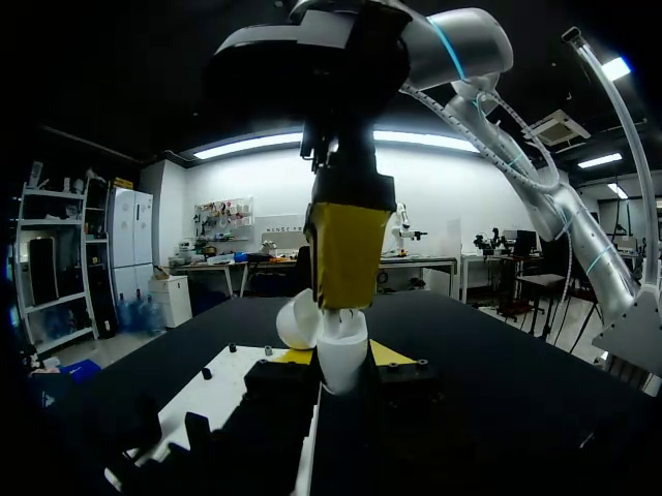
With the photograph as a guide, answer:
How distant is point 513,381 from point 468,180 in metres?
3.780

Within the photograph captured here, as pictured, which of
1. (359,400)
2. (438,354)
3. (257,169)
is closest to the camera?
(359,400)

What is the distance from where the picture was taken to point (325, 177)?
0.212 ft

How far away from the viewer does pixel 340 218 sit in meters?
0.067

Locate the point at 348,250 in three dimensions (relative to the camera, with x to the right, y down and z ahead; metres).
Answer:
(0.001, -0.003, 0.072)

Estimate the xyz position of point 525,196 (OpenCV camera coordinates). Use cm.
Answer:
(50.9, -18.0, 44.3)

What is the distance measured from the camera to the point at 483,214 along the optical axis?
309.2 centimetres

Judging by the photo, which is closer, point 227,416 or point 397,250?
point 227,416

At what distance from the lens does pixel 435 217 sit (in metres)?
3.086

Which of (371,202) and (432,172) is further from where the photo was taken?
(432,172)

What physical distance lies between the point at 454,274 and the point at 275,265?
210.0cm

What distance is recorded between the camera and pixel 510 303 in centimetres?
223.9

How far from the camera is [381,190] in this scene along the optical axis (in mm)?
69

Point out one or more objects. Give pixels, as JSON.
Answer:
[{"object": "white earbud case", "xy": [341, 357]}, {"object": "case lid", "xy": [294, 323]}]

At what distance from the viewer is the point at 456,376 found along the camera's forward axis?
21.5 centimetres

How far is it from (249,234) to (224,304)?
276.1cm

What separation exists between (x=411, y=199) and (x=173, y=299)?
3.509 m

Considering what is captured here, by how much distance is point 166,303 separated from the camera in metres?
1.894
